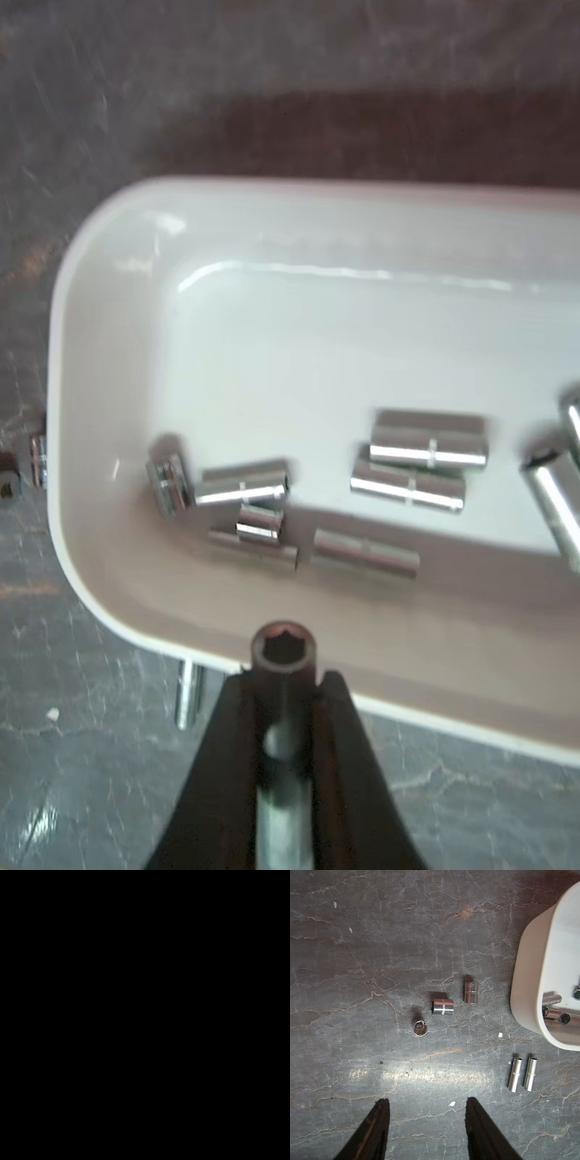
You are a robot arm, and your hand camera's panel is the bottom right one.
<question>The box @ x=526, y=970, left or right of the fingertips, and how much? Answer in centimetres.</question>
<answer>11.7 right</answer>
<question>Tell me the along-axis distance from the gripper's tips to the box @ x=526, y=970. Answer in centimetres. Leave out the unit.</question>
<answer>13.2</answer>
